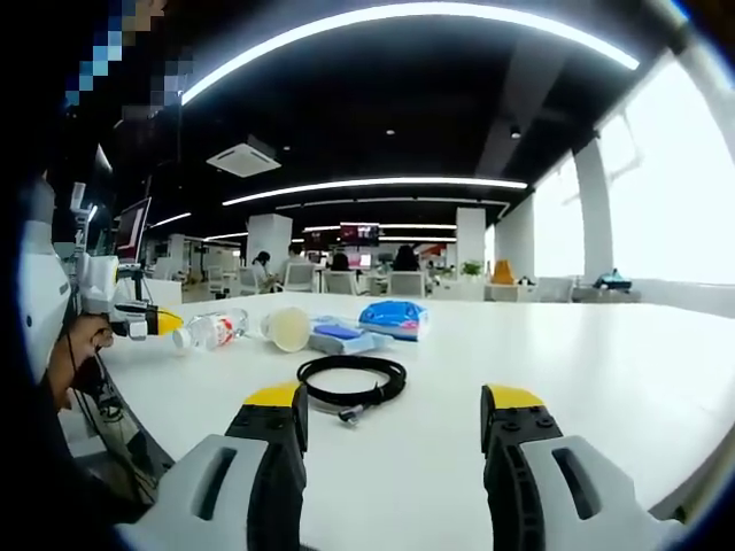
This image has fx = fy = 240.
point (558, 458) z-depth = 0.04 m.
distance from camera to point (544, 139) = 2.54 m.
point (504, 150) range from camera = 3.07 m.
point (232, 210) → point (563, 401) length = 6.18 m.
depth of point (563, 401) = 0.21 m.
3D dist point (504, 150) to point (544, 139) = 0.70 m.
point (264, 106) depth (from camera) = 2.06 m.
